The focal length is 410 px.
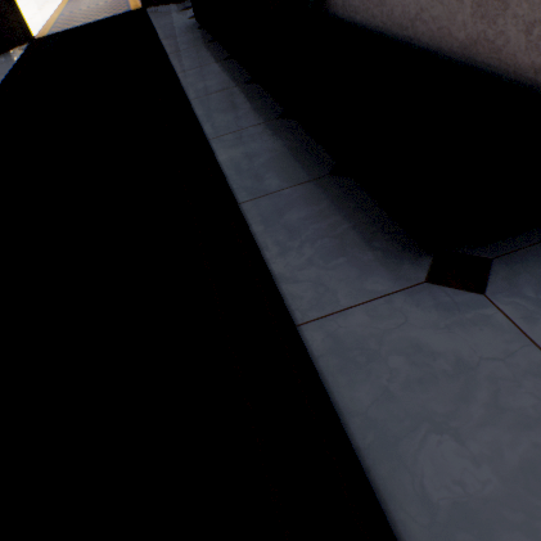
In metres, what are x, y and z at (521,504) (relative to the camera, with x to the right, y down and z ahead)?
(0.50, 0.46, 0.89)

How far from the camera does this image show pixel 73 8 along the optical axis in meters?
8.32

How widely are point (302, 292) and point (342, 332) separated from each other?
0.68 ft

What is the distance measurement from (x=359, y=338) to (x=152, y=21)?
5.95 m

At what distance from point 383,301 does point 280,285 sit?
34cm

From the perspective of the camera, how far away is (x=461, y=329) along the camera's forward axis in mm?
1194

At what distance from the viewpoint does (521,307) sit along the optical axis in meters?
1.22

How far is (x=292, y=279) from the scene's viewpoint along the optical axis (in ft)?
4.71

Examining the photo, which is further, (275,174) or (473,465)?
(275,174)

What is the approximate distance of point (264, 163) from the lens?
205 centimetres

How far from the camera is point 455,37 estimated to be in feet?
5.16

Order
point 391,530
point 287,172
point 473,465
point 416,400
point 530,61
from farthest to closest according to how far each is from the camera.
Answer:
point 287,172 > point 530,61 > point 416,400 > point 473,465 > point 391,530

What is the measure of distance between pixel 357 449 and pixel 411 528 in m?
0.18

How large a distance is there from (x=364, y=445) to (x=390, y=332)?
0.34m

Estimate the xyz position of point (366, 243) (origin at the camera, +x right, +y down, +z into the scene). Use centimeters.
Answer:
(34, -10, 151)

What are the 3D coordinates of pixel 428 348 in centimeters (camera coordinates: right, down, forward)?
(42, 21, 117)

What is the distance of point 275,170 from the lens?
1985 mm

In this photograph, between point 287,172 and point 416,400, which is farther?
point 287,172

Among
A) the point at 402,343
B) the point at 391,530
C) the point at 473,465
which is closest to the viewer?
the point at 391,530

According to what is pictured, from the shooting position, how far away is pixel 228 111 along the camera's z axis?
2.63 m

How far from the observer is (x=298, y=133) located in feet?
7.31

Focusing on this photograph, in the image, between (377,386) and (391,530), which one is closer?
(391,530)

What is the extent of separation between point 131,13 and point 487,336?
726 cm
